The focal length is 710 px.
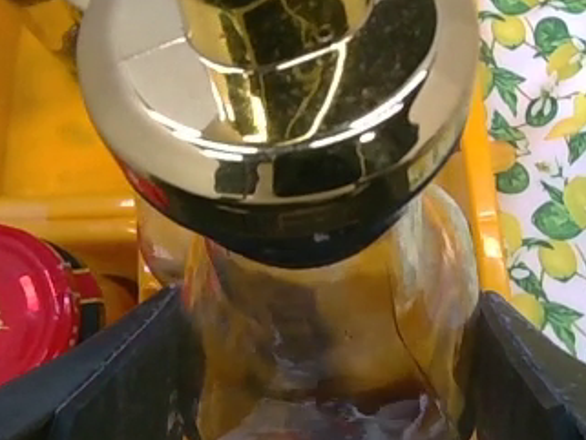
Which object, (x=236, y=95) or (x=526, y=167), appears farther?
(x=526, y=167)

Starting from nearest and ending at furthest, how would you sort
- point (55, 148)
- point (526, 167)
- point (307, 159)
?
1. point (307, 159)
2. point (526, 167)
3. point (55, 148)

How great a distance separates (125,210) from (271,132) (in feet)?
0.80

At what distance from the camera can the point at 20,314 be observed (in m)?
0.25

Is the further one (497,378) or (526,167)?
(526,167)

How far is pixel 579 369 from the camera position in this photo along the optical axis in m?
0.10

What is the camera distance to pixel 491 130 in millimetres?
379

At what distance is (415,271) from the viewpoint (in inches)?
4.38

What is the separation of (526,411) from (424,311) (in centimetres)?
2.9

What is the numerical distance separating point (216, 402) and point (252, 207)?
63 mm

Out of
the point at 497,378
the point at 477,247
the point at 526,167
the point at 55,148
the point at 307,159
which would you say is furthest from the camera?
the point at 55,148

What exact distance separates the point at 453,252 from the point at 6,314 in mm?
176

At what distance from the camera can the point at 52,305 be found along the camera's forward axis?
246mm

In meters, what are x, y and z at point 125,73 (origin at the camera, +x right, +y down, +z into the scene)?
(-0.019, -0.017, 0.085)

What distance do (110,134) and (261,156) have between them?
0.063 feet

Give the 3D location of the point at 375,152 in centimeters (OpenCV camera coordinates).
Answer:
(0.9, -0.7, 7.8)

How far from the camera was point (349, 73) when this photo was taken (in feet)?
0.26

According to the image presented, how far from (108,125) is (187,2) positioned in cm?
1.9

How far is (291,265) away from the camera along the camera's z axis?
0.301 feet

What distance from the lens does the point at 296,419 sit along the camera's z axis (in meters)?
0.13

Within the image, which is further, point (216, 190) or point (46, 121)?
point (46, 121)

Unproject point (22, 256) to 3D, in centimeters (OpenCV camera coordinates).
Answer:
(-9.1, 1.2, 25.2)

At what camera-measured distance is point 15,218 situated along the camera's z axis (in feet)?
1.05
